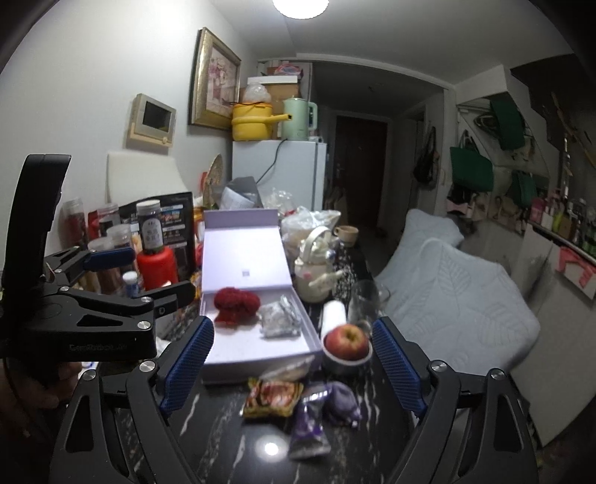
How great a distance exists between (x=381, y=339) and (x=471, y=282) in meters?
0.504

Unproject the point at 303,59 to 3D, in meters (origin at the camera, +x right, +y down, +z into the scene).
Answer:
(0.080, -1.552, 1.344)

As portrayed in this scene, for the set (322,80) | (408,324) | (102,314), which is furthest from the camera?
(322,80)

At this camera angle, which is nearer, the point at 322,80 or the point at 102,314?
the point at 102,314

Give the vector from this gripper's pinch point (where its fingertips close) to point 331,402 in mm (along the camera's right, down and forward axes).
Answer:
(56, 188, 163)

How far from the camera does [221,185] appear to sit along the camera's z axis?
31.88 inches

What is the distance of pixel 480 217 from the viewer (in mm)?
1608

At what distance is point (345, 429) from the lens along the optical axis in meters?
0.277

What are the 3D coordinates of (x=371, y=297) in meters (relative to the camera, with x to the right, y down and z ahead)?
(0.173, 0.096, 0.480)

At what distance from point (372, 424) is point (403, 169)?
3.511m

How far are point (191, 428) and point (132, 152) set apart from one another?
0.747m

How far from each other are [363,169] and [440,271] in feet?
11.755

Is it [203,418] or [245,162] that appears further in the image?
[245,162]

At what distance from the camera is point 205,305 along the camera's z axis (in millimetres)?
511

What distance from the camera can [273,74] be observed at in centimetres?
112.3

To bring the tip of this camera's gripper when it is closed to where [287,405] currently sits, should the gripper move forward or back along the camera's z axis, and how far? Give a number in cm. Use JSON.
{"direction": "forward", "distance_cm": 15.7}

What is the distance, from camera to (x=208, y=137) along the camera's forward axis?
101.0cm

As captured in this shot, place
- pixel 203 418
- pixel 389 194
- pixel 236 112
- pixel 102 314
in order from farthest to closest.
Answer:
1. pixel 389 194
2. pixel 236 112
3. pixel 203 418
4. pixel 102 314

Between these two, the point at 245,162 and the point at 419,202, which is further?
the point at 419,202

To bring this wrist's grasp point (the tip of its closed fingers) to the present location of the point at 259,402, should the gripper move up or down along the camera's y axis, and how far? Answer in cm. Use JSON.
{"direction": "down", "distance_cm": 18.6}

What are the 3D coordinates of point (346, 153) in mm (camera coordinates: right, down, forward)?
(911, -1737, 3615)

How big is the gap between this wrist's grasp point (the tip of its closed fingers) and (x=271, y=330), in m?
0.361

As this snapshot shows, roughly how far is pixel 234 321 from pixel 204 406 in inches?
8.45

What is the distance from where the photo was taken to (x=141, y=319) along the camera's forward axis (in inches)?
4.01

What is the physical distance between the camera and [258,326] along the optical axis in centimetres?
50.2

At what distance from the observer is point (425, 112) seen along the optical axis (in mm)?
1904

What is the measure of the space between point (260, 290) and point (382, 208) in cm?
379.0
